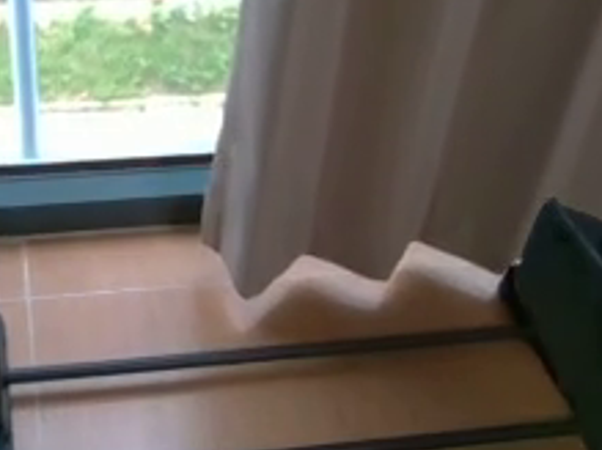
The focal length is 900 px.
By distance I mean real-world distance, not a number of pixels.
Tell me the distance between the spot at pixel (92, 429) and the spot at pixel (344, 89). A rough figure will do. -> About 52 cm.
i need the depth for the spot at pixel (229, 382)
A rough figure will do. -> Roughly 116 cm.
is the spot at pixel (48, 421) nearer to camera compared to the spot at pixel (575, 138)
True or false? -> true
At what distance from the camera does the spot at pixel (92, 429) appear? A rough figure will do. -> Somewhere near 106 cm.
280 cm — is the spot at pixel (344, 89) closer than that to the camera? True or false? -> true
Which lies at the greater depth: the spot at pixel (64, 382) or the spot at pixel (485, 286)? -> It's the spot at pixel (485, 286).
